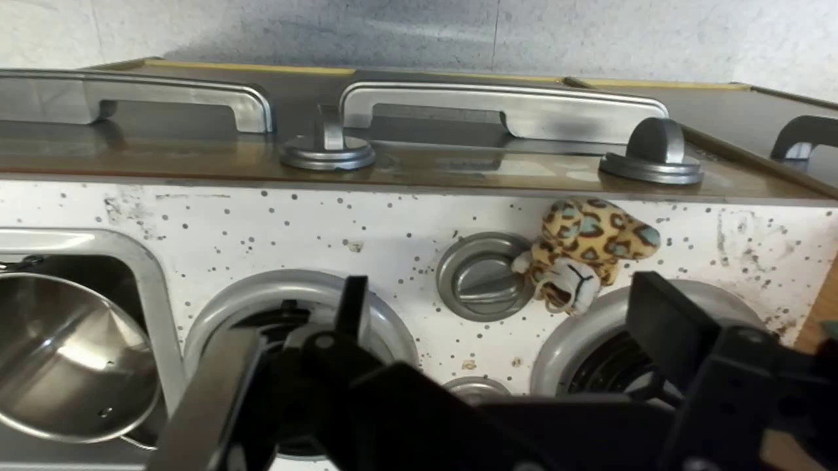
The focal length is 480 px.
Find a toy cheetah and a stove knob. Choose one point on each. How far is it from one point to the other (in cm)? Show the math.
Toy cheetah: at (593, 238), depth ≈ 21.4 cm
Stove knob: at (483, 285), depth ≈ 25.2 cm
Gap in the image plane ≈ 5.1 cm
Depth gap = 25.2 - 21.4 = 3.8 cm
Straight-line distance = √(gap in the image plane² + depth gap²) = √(5.1² + 3.8²) = 6.4 cm
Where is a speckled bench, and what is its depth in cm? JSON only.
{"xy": [385, 228], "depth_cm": 24.4}
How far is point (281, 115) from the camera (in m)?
0.406
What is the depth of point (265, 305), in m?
0.252
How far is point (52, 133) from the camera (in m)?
0.308
